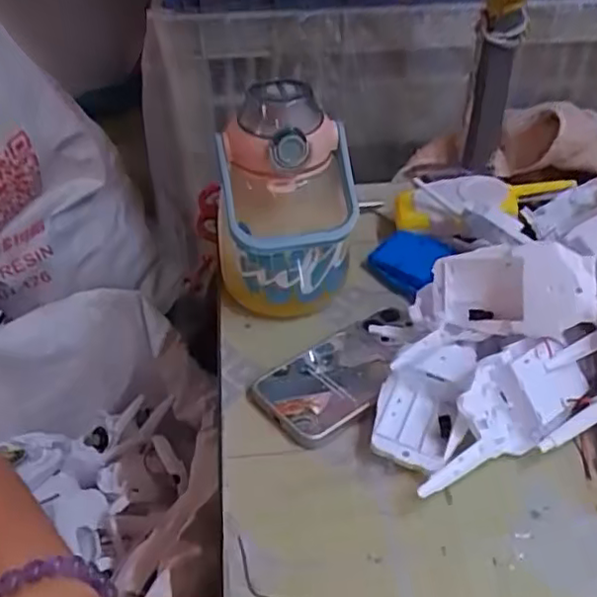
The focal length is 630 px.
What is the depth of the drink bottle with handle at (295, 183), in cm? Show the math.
Edges: (284, 78), (289, 317)
Actual span ≈ 18.8 cm
Span in the image = √((289 - 284)² + (317 - 78)²) = 239 px
Depth = focal length × actual span / span in the image = 630 × 18.8 / 239 = 49.6 cm
